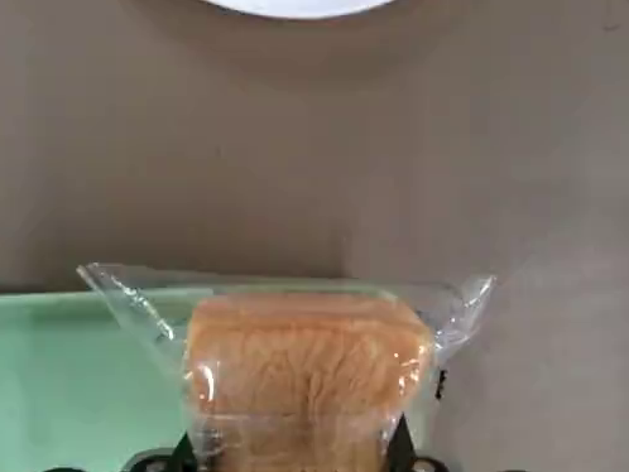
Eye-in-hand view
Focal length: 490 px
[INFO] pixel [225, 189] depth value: 19.2 cm
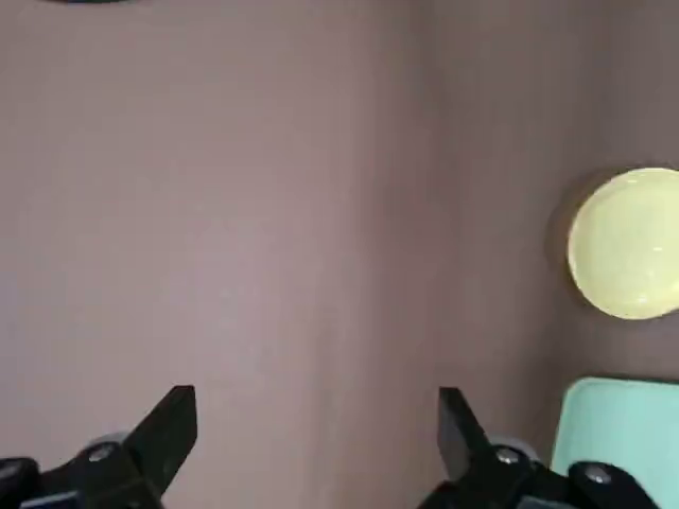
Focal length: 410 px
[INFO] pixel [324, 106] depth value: 48.2 cm
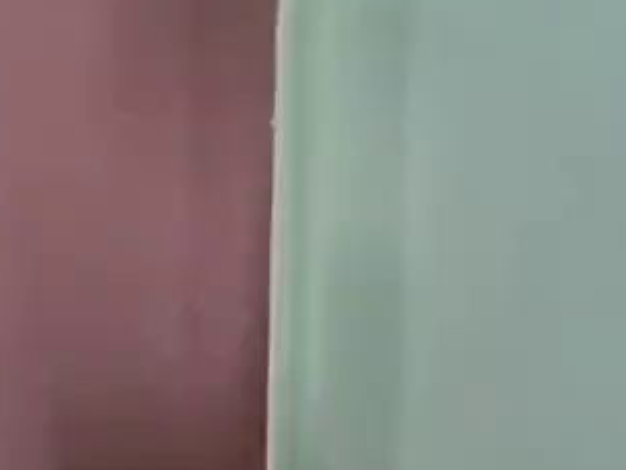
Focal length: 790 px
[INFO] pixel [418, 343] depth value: 15.4 cm
